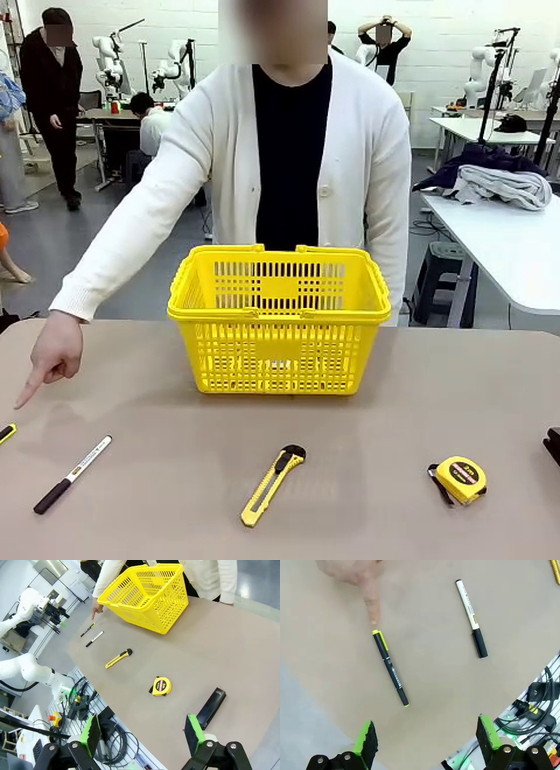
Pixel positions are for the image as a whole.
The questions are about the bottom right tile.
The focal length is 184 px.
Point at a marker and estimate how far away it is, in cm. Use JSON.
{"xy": [471, 618], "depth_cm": 29.0}
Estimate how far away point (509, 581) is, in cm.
29.4
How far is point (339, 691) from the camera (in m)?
0.29
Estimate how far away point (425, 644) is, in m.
0.30
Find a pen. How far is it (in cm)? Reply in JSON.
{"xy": [390, 668], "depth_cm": 28.6}
